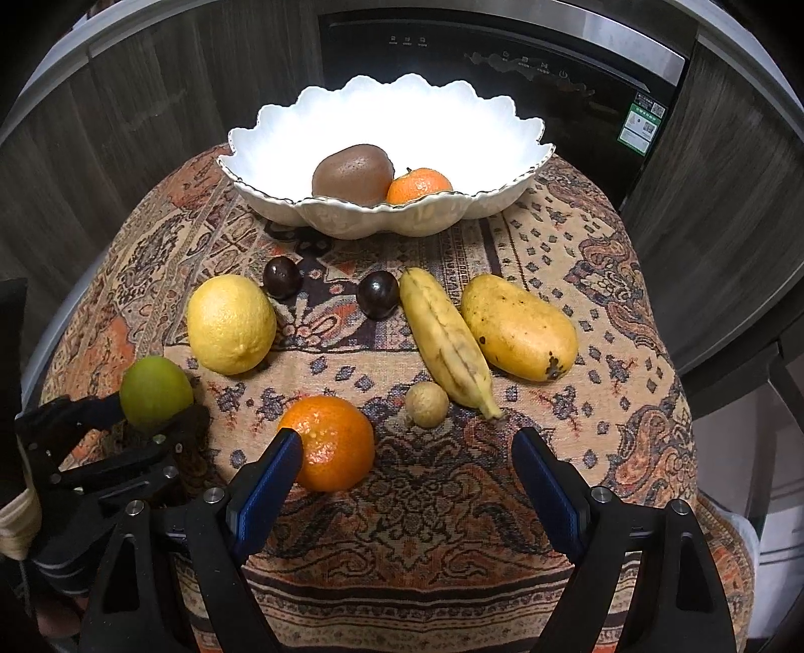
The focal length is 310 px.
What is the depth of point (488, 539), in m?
0.131
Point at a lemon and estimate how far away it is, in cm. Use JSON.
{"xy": [230, 314], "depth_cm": 14.0}
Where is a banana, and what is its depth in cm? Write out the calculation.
Pixel: (450, 352)
Edge pixels: (423, 359), (471, 333)
Span in the image = √((471 − 423)² + (359 − 333)²) = 55 px
True span ≈ 2.9 cm
Distance = focal length × true span ÷ span in the image = 310 × 2.9 ÷ 55 = 16.3 cm
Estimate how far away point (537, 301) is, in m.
0.161
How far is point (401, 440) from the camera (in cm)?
15.8
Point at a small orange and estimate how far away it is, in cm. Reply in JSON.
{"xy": [336, 434], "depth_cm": 12.6}
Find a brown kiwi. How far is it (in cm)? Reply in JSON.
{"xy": [358, 173], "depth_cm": 19.0}
